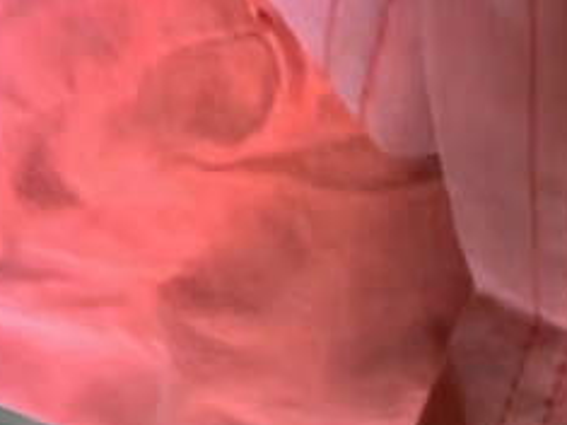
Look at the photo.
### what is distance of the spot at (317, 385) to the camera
14.0 cm.

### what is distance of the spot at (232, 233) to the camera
14.3 cm.

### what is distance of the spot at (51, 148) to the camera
14.2 cm.

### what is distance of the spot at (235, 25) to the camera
12.5 cm.

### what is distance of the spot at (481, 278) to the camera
10.7 cm.

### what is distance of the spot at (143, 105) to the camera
13.4 cm.

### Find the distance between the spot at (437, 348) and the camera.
13.1 cm.

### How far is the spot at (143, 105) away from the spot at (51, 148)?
1.9 cm.

